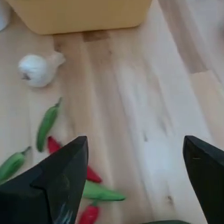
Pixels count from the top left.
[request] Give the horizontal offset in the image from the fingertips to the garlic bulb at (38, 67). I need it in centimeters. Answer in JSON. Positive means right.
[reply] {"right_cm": -10.7}
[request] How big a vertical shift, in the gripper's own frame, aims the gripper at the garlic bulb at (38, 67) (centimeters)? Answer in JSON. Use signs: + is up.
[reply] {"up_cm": 1.3}
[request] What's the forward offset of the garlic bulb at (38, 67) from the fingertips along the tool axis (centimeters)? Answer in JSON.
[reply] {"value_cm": 16.3}
